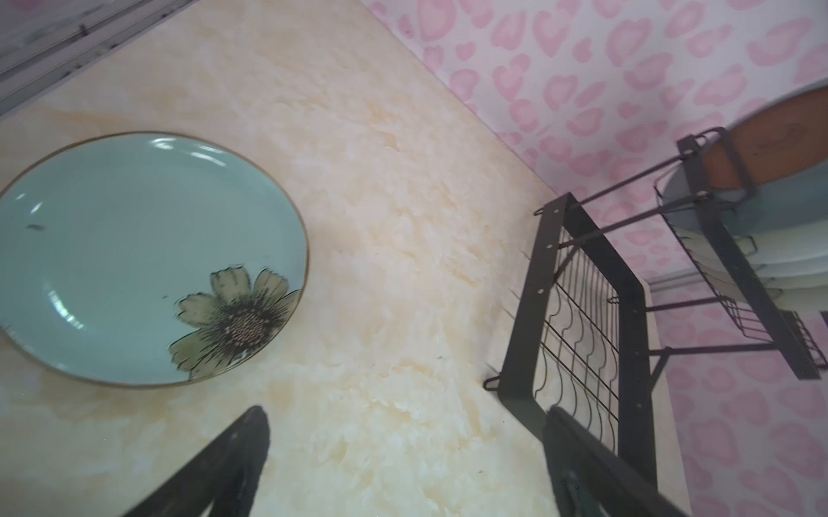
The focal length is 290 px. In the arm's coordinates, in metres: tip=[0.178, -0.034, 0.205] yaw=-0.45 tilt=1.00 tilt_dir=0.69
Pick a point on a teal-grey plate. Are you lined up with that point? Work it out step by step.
Teal-grey plate: at (153, 239)
Spot straight below the gripper: (270, 405)
Gap right in the picture: about -0.109 m
Gap up in the picture: about 0.116 m
Picture right, in the arm's axes = (cos(yaw), sin(yaw)) = (cos(-0.45), sin(-0.45)) = (0.900, -0.435)
Picture up, in the arm's axes = (-sin(yaw), cos(yaw)) = (0.435, 0.900)
Move = gap right * picture right + gap up * picture up = -0.109 * (0.900, -0.435) + 0.116 * (0.435, 0.900) = (-0.048, 0.152) m
Goal = tip + move = (0.178, -0.034) + (-0.048, 0.152) = (0.130, 0.118) m
Distance to move = sqrt((-0.048)^2 + 0.152^2) = 0.159 m
Lined up (within 0.02 m)? 0.159 >= 0.02, so no
